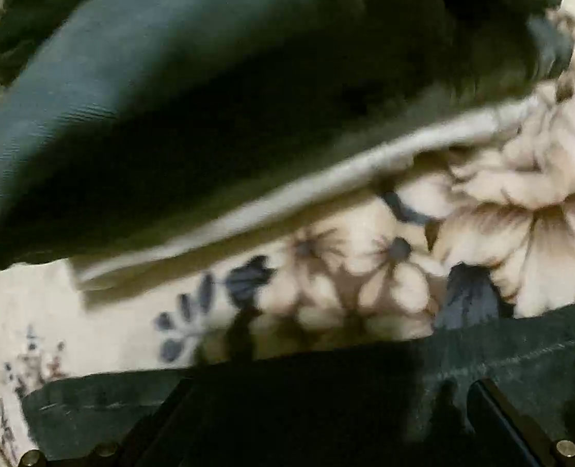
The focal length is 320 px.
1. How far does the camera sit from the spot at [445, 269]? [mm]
138mm.
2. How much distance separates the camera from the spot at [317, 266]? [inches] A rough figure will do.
6in.
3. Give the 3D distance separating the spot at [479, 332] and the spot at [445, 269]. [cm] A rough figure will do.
4cm.
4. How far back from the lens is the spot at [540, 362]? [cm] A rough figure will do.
11cm.
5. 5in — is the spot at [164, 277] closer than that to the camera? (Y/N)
N.
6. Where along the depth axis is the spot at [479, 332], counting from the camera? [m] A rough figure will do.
0.13m.
